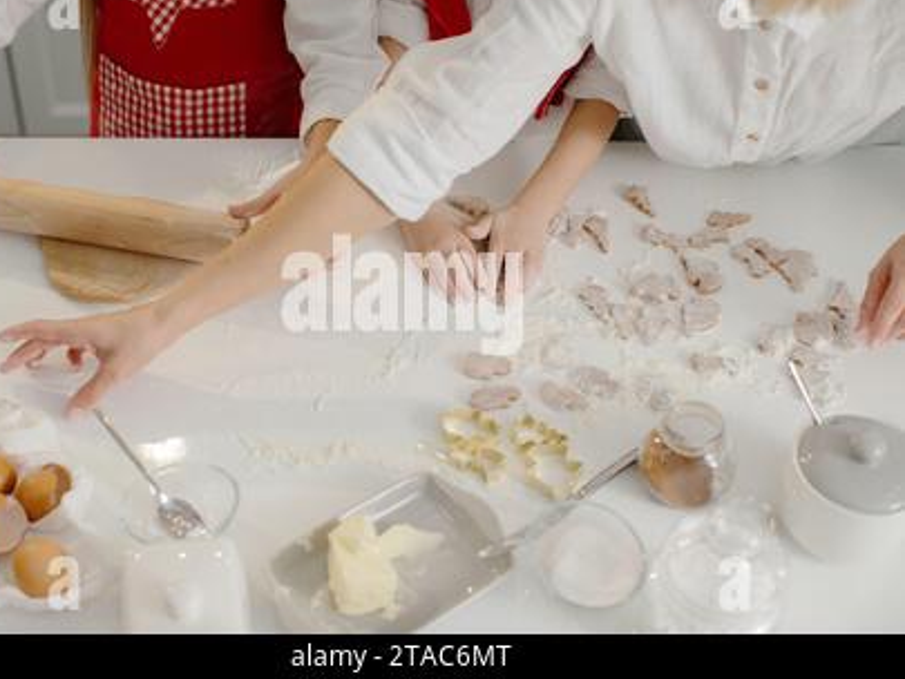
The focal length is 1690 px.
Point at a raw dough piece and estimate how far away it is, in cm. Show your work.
Pixel: (108, 273)
Endpoints: (45, 264), (179, 280)
Size in the image = sqrt((179 - 45)^2 + (280 - 264)^2) = 135 px
Real size ≈ 13.5 cm
Distance = focal length * real size / size in the image = 1690 * 13.5 / 135 = 169.0 cm
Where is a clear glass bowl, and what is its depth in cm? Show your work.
Pixel: (186, 488)
Endpoints: (124, 512), (237, 488)
Size in the image = sqrt((237 - 124)^2 + (512 - 488)^2) = 116 px
Real size ≈ 10.1 cm
Distance = focal length * real size / size in the image = 1690 * 10.1 / 116 = 147.1 cm
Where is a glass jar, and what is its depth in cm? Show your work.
Pixel: (720, 572)
Endpoints: (653, 628), (774, 528)
Size in the image = sqrt((774 - 653)^2 + (628 - 528)^2) = 157 px
Real size ≈ 13.0 cm
Distance = focal length * real size / size in the image = 1690 * 13.0 / 157 = 139.9 cm
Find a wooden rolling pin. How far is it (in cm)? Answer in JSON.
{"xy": [99, 220], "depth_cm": 169.6}
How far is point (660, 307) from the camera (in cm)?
165.5
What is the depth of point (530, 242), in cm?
171.2
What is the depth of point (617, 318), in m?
1.64
